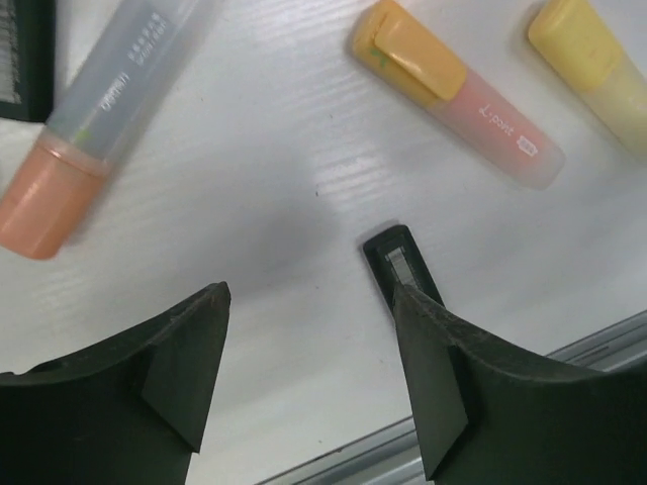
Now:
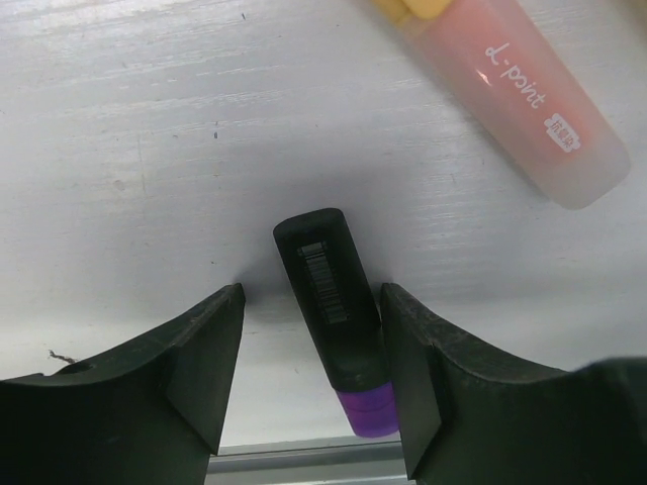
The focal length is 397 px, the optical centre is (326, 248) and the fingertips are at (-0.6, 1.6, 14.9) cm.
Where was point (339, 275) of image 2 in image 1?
[415, 270]
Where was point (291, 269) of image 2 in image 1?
[380, 273]
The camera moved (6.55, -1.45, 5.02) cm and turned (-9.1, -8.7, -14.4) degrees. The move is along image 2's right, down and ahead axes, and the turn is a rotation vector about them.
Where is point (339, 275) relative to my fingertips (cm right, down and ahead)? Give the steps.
Match in image 1: (415, 270)
Lens distortion: small
Without the rotation = (415, 270) rotated by (9.1, 8.7, 14.4) degrees = (480, 237)
Shift in x = 480 - 339 = 141 px
Pixels from centre = 480 - 326 = 154 px
Depth = (focal length * move right - pixels from centre * move ahead) / shift = (397 * 6.55 - 154 * 5.02) / 141 = (2600.35 - 773.08) / 141 = 1827.27 / 141 = 13.0 cm
Right of the camera = (x - centre x) * depth / focal length = (339 - 326) * 13.0 / 397 = 0.4 cm
Down from the camera = (y - centre y) * depth / focal length = (275 - 248) * 13.0 / 397 = 0.9 cm
From the fingertips = (right, down, depth) - fingertips = (0.4, 0.9, 13.0) - (-0.6, 1.6, 14.9) = (1.0, -0.7, -1.9) cm
Would the fingertips close on that exact spot? no
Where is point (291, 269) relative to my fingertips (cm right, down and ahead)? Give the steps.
Match in image 1: (380, 273)
Lens distortion: small
Without the rotation = (380, 273) rotated by (9.1, 8.7, 14.4) degrees = (442, 231)
Shift in x = 442 - 291 = 151 px
Pixels from centre = 442 - 326 = 116 px
Depth = (focal length * move right - pixels from centre * move ahead) / shift = (397 * 6.55 - 116 * 5.02) / 151 = (2600.35 - 582.32) / 151 = 2018.03 / 151 = 13.4 cm
Right of the camera = (x - centre x) * depth / focal length = (291 - 326) * 13.4 / 397 = -1.2 cm
Down from the camera = (y - centre y) * depth / focal length = (269 - 248) * 13.4 / 397 = 0.7 cm
From the fingertips = (right, down, depth) - fingertips = (-1.2, 0.7, 13.4) - (-0.6, 1.6, 14.9) = (-0.6, -0.9, -1.5) cm
Would the fingertips close on that exact spot? maybe
